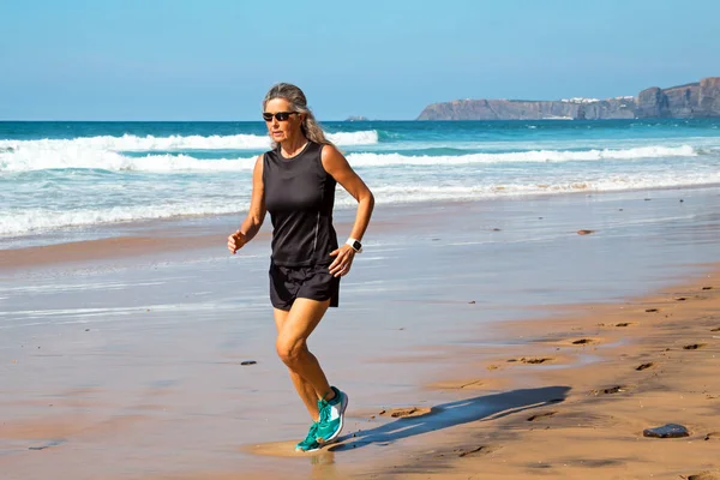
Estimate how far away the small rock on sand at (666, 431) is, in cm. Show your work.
Edge pixels: (642, 432), (688, 430)
Real size ≈ 19.1 cm
Apparent size = √((688 − 642)² + (432 − 430)²) = 46 px
Focal length ≈ 2050 px
Distance from the camera = focal length × real size / apparent size = 2050 × 19.1 / 46 = 851.2 cm
